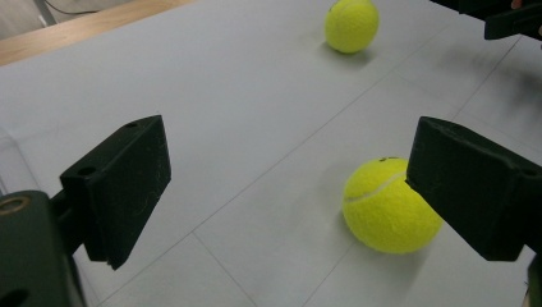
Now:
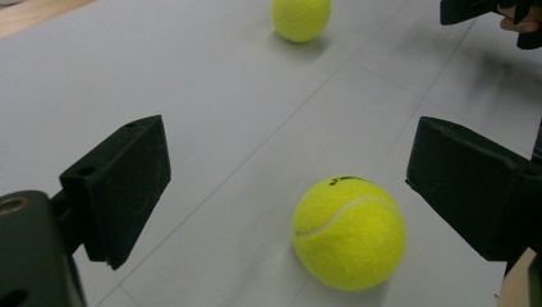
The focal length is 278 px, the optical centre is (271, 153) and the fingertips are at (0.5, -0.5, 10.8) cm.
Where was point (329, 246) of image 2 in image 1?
[379, 206]
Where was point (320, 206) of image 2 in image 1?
[371, 176]
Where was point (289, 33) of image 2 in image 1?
[339, 44]
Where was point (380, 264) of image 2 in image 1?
[422, 225]
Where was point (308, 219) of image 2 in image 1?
[360, 186]
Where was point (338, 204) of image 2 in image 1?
[388, 174]
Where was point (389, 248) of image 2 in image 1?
[430, 213]
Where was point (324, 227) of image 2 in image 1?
[375, 191]
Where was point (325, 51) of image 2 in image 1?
[369, 63]
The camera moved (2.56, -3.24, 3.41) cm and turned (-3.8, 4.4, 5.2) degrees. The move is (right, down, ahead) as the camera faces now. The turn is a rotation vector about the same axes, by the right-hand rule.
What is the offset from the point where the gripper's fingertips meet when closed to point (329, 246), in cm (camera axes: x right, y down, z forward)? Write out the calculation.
In image 1: (379, 206)
Lens distortion: small
Without the rotation = (379, 206) rotated by (3.8, -4.4, -5.2) degrees = (358, 177)
Disparity in y = 177 - 246 = -69 px
Pixels from centre = 177 - 153 = 24 px
Depth = (focal length * move down - pixels from centre * move ahead) / disparity = (278 * (-3.24) - 24 * 3.41) / (-69) = (-900.72 - 81.84) / (-69) = -982.56 / (-69) = 14.2 cm
Right of the camera = (x - centre x) * depth / focal length = (329 - 271) * 14.2 / 278 = 3.0 cm
Down from the camera = (y - centre y) * depth / focal length = (246 - 153) * 14.2 / 278 = 4.8 cm
From the fingertips = (right, down, depth) - fingertips = (3.0, 4.8, 14.2) - (0.5, -0.5, 10.8) = (2.5, 5.3, 3.4) cm
If I closed now, would that point be between the fingertips? no
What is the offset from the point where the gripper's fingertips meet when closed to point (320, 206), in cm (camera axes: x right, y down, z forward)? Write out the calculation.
In image 1: (371, 176)
Lens distortion: small
Without the rotation = (371, 176) rotated by (3.8, -4.4, -5.2) degrees = (348, 149)
Disparity in y = 149 - 206 = -57 px
Pixels from centre = 149 - 153 = -4 px
Depth = (focal length * move down - pixels from centre * move ahead) / disparity = (278 * (-3.24) - (-4) * 3.41) / (-57) = (-900.72 - (-13.64)) / (-57) = -887.08 / (-57) = 15.6 cm
Right of the camera = (x - centre x) * depth / focal length = (320 - 271) * 15.6 / 278 = 2.7 cm
Down from the camera = (y - centre y) * depth / focal length = (206 - 153) * 15.6 / 278 = 3.0 cm
From the fingertips = (right, down, depth) - fingertips = (2.7, 3.0, 15.6) - (0.5, -0.5, 10.8) = (2.2, 3.5, 4.8) cm
If I closed now, would that point be between the fingertips? no
